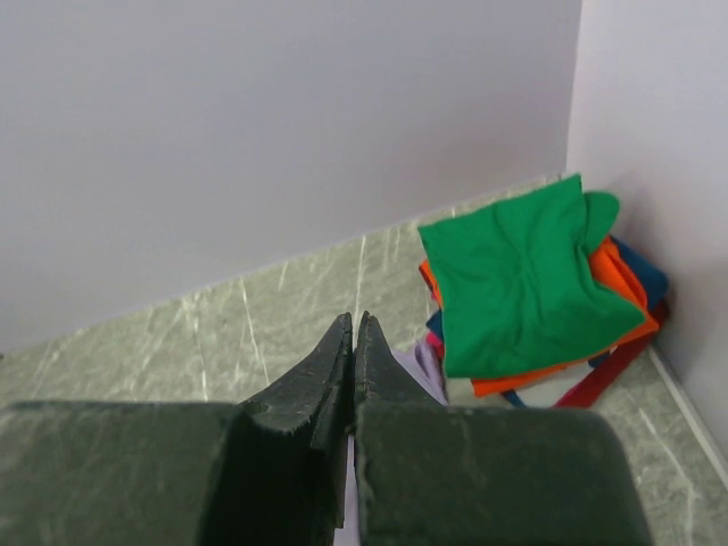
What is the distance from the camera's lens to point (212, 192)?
0.67m

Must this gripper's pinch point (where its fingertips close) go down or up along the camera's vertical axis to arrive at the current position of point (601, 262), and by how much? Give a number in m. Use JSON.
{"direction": "up", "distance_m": 0.028}

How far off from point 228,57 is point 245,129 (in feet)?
0.32

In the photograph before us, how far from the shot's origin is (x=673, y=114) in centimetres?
42.6

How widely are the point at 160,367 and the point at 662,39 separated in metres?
0.82

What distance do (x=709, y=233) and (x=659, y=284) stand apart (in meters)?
0.09

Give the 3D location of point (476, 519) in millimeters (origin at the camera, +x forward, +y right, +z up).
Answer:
(29, 7, -16)

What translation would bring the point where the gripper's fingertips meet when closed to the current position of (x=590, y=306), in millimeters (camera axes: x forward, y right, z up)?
(285, 218, -17)

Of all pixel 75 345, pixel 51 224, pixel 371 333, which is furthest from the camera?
pixel 75 345

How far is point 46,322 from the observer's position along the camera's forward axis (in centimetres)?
85.0

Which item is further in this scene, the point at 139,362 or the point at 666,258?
the point at 139,362

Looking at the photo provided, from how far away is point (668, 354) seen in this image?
0.58 m

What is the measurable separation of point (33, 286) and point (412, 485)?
3.090 feet

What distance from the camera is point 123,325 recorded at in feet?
2.77

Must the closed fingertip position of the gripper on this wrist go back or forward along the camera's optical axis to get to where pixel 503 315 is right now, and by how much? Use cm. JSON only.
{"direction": "forward", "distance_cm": 34.6}

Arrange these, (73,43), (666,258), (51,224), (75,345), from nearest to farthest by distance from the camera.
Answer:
(73,43), (666,258), (51,224), (75,345)

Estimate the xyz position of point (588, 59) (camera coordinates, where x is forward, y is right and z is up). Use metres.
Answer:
(0.561, 0.273, 0.267)

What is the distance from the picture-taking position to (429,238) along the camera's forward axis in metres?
0.56

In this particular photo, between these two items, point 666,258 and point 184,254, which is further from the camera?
point 184,254

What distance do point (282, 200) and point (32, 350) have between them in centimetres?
62.2

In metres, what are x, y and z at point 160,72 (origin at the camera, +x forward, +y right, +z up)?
(0.512, -0.245, 0.229)

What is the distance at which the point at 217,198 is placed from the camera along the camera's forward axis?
0.68 meters

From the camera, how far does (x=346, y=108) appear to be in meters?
0.59

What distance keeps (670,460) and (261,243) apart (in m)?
0.66

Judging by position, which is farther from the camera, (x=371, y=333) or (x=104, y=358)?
(x=104, y=358)

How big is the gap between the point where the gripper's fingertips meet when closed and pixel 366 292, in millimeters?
586

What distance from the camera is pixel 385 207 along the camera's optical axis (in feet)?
2.49
